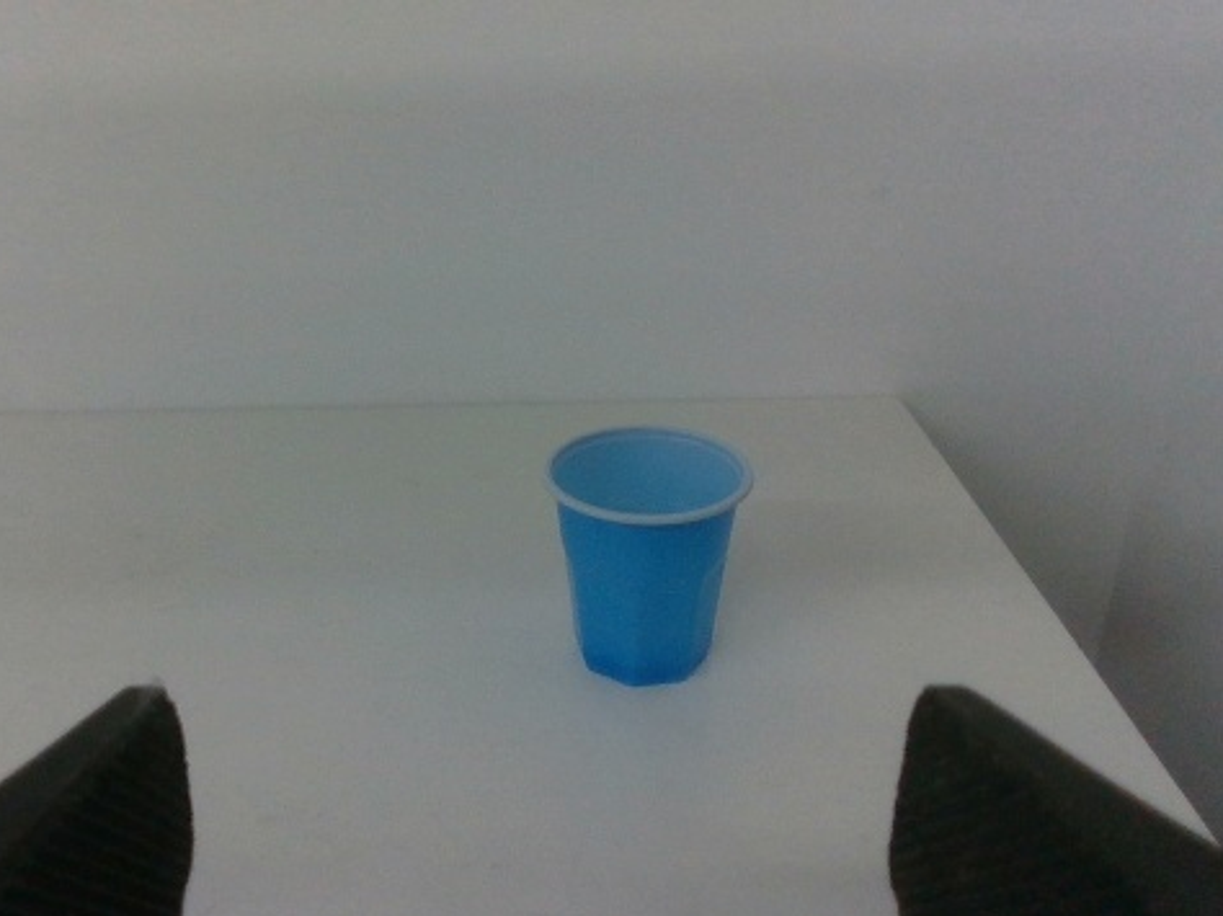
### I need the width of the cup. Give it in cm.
5.4

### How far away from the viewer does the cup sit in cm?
43.4

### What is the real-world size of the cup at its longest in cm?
9.2

